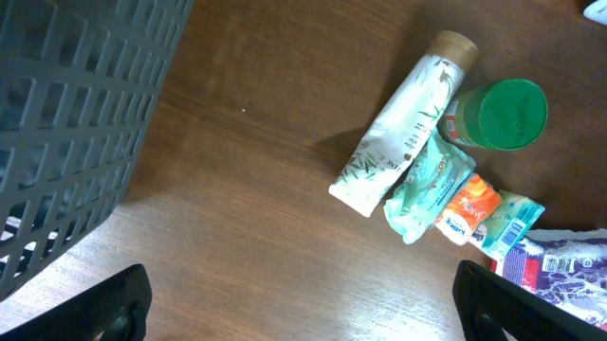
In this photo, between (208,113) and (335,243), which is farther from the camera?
(335,243)

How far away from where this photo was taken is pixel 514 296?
0.236 feet

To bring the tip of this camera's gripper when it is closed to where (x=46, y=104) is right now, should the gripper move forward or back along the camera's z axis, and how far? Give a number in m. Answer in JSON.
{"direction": "forward", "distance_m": 0.065}

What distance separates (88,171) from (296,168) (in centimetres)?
20.5

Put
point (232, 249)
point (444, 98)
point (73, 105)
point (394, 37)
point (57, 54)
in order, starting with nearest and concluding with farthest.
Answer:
1. point (57, 54)
2. point (73, 105)
3. point (444, 98)
4. point (394, 37)
5. point (232, 249)

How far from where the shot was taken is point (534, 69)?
358mm

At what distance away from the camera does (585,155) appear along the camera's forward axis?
0.375m

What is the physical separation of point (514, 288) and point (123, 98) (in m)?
0.268

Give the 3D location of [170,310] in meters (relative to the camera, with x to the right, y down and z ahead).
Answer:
(-0.170, 0.177, 0.388)

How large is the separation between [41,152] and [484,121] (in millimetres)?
333

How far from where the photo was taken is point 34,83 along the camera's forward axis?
0.145 meters

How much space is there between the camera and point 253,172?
365mm

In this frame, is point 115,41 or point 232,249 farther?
point 232,249

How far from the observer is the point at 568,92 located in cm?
36.3

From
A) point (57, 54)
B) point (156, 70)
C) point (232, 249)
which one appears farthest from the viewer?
point (232, 249)

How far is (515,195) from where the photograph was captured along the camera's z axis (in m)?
0.347

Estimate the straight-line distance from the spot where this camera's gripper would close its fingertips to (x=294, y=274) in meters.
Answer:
0.307

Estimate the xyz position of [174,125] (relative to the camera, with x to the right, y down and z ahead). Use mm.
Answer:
(-150, -53, 353)

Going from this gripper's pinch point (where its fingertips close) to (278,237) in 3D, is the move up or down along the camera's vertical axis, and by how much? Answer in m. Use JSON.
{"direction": "down", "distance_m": 0.048}

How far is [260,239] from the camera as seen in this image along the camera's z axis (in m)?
0.378

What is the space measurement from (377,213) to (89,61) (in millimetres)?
315

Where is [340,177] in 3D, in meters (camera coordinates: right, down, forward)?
(0.039, 0.007, 0.333)

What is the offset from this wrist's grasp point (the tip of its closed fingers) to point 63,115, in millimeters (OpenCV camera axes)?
(-138, -66, 80)

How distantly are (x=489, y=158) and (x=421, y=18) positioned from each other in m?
0.185

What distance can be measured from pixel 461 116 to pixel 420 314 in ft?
0.857

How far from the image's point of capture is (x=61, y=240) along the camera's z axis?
23.5 centimetres

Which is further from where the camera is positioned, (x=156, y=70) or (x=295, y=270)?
(x=295, y=270)
